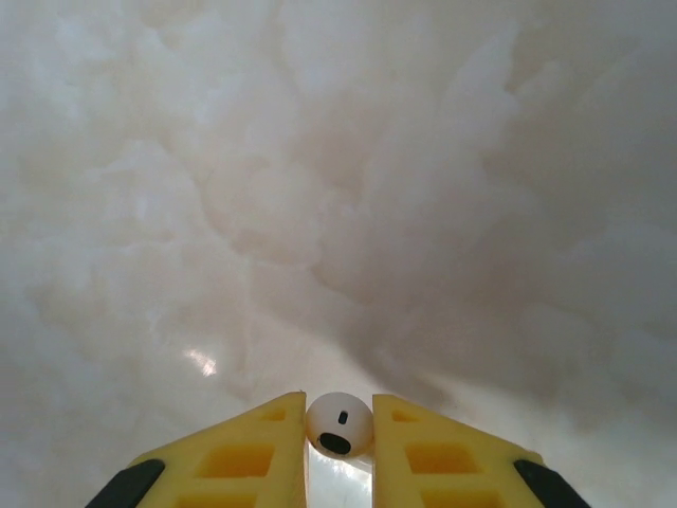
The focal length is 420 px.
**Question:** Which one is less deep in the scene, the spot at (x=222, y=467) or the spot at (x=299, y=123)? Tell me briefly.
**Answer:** The spot at (x=222, y=467), I think.

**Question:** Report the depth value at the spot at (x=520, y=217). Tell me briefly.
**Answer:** Estimated at 9.6 centimeters.

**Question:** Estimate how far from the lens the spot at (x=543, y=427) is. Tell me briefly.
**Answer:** Somewhere near 10.0 centimeters.

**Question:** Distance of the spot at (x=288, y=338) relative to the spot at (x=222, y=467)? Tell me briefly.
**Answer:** My estimate is 4.7 centimeters.

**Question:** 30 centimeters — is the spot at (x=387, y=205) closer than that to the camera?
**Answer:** Yes.

